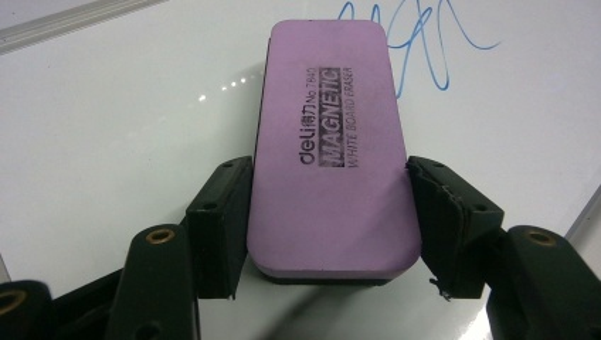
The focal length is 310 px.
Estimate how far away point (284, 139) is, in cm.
9.3
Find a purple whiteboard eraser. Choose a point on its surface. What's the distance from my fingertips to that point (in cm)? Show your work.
Where the fingertips would meet: pixel (326, 190), depth: about 11.4 cm
Purple whiteboard eraser: pixel (335, 230), depth: about 8.0 cm
Forward = object depth - fingertip depth = 8.0 - 11.4 = -3.4 cm
Right of the fingertips: about -0.1 cm
Down from the fingertips: about 0.8 cm
Distance = sqrt(forward^2 + right^2 + down^2) = sqrt((-3.4)^2 + (-0.1)^2 + 0.8^2) = 3.5 cm
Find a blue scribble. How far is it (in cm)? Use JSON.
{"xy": [441, 80], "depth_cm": 17.3}
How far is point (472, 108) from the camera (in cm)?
16.4
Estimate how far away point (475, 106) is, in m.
0.17
